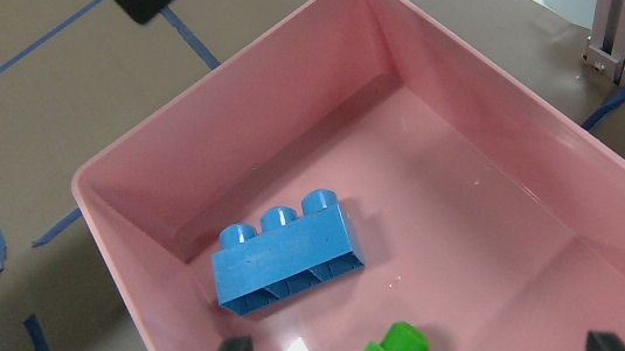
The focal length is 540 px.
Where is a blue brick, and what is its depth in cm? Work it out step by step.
Position in the image: (297, 253)
Edge pixels: (215, 279), (349, 224)
Span in pixels = sqrt((349 - 215)^2 + (279 - 224)^2) = 145 px
Actual span ≈ 9.7 cm
Distance from the camera = focal length * actual span / span in pixels = 540 * 9.7 / 145 = 36.1 cm
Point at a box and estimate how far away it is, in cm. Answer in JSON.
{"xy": [512, 238], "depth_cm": 36.3}
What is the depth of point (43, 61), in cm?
57.6
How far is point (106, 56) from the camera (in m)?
0.56
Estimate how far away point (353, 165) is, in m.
0.42
